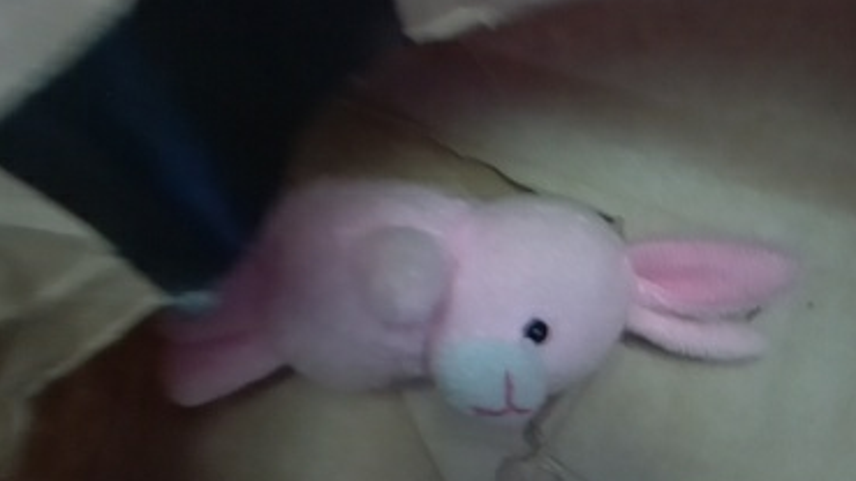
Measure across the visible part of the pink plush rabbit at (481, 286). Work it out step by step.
Actual size ≈ 3.6 cm
Edges: (471, 415), (489, 199)
Size in pixels = √((489 − 471)² + (415 − 199)²) = 217 px
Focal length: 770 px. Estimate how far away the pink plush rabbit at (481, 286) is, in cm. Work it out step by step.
Distance from the camera = focal length × actual size / size in pixels = 770 × 3.6 / 217 = 12.8 cm
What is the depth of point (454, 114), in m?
0.15
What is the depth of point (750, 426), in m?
0.16
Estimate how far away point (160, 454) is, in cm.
15.6
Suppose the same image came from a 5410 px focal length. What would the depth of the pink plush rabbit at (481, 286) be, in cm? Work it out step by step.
Distance from the camera = focal length × actual size / size in pixels = 5410 × 3.6 / 217 = 89.8 cm
